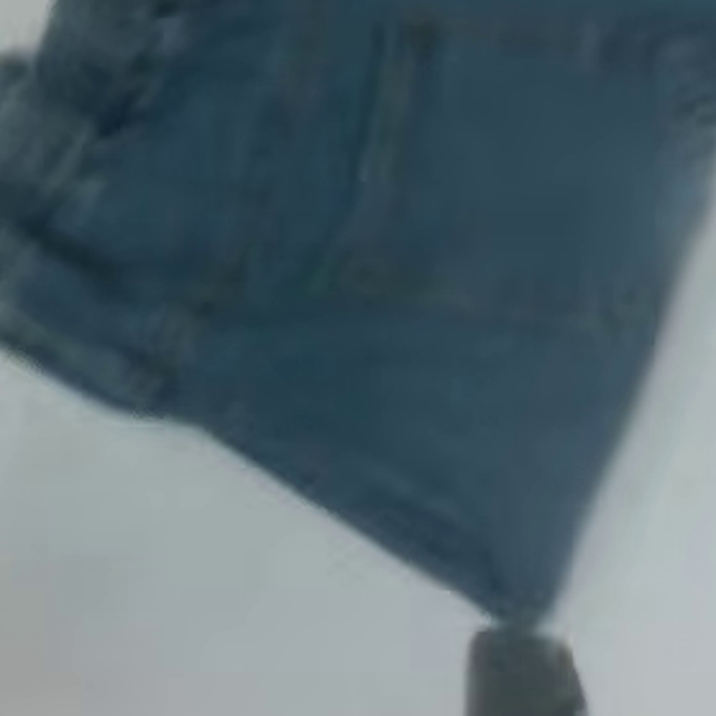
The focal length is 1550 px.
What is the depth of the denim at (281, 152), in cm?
65.1
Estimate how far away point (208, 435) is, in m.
0.60
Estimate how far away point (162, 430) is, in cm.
61.4
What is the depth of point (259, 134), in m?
0.62
